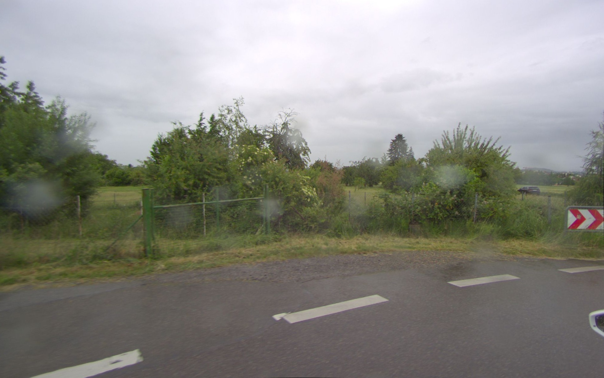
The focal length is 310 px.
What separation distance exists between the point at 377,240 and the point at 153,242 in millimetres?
5587

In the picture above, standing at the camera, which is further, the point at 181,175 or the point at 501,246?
the point at 181,175

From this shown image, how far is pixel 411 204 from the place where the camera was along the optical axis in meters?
9.70

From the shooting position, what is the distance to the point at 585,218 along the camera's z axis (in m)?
8.24

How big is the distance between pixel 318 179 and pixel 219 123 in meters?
7.97

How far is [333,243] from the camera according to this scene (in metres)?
8.16

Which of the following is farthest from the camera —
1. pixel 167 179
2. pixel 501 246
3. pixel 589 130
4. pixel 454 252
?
pixel 589 130

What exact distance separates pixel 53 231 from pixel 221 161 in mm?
6754

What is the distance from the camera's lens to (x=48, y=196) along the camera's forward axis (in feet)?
40.5

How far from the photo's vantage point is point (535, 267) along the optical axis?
8715mm

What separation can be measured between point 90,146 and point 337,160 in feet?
46.8

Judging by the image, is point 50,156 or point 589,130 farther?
point 589,130

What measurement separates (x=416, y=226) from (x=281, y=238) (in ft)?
13.2

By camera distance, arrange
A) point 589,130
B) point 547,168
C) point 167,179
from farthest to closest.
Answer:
point 589,130 > point 167,179 > point 547,168

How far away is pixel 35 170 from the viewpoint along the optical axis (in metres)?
9.84

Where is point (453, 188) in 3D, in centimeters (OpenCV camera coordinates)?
(483, -7, 1000)

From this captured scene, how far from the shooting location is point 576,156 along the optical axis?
19.2 m

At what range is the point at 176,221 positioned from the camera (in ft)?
37.2

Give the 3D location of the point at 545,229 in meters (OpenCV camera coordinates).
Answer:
(6.94, 1.06, 8.91)

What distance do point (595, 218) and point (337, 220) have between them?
22.7ft

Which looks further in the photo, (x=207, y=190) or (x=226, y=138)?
(x=226, y=138)

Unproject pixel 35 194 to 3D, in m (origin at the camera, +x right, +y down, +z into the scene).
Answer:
(-10.50, 0.12, 12.09)

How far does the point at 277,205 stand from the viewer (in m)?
10.1
